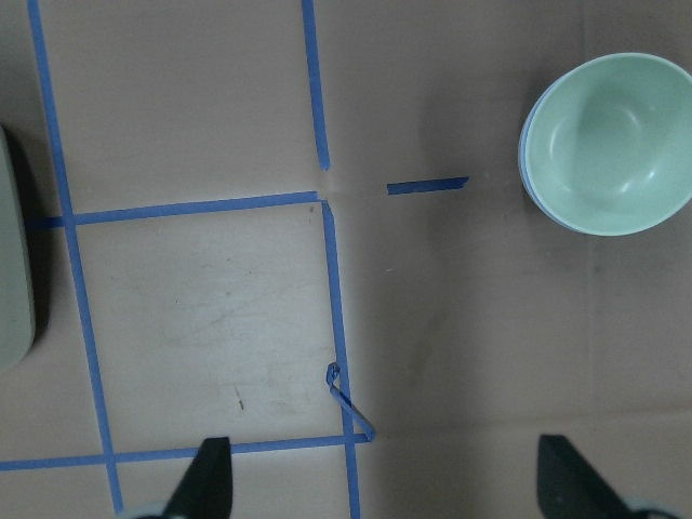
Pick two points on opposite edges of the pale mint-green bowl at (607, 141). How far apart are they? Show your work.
True size ≈ 13.6 cm
Edges: (605, 56), (605, 235)
Size in the image = 235 − 56 = 179 px
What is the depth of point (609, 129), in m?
0.433
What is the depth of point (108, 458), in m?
0.499
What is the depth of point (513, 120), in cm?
44.7
